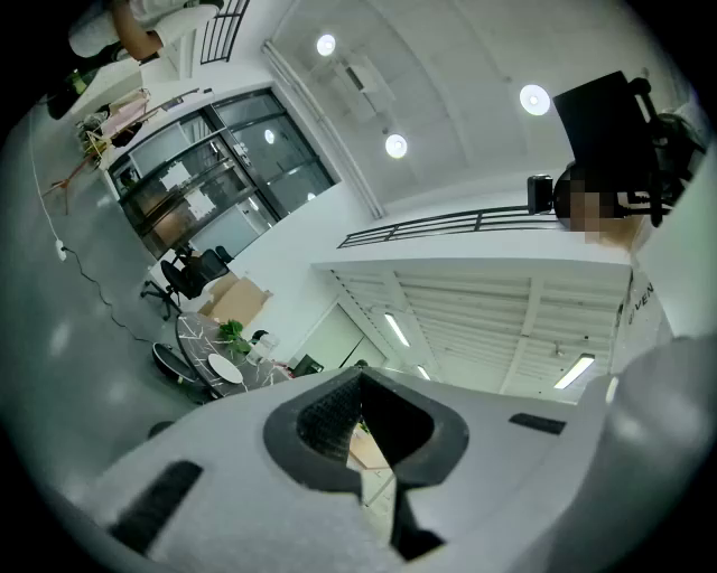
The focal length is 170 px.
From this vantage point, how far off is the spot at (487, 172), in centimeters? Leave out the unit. 271.2
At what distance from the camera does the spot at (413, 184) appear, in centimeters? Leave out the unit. 408.3
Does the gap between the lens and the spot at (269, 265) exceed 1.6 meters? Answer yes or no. yes
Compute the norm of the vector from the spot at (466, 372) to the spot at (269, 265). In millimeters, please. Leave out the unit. 5326
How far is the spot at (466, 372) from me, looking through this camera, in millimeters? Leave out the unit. 3660
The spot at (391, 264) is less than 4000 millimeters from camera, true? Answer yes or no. yes
